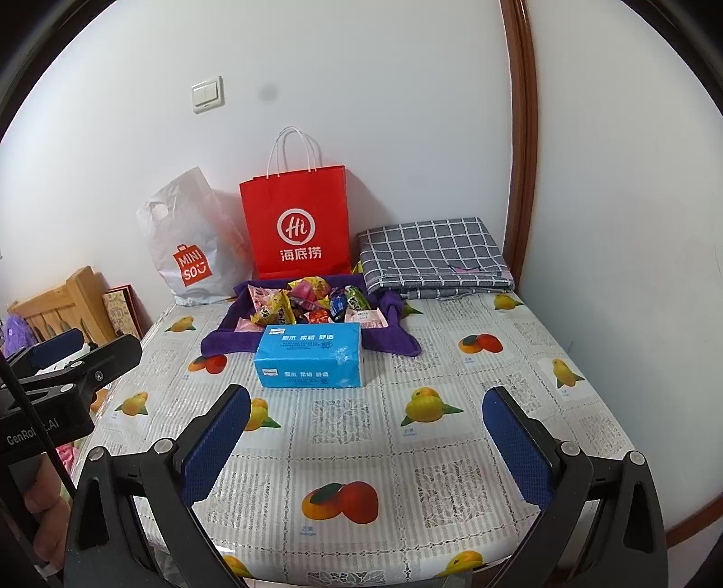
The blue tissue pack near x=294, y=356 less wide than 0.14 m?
yes
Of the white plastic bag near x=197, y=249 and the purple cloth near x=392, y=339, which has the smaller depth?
Of the white plastic bag near x=197, y=249 and the purple cloth near x=392, y=339, nearest the camera position is the purple cloth.
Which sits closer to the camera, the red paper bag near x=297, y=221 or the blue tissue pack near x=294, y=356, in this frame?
Out of the red paper bag near x=297, y=221 and the blue tissue pack near x=294, y=356, closest to the camera is the blue tissue pack.
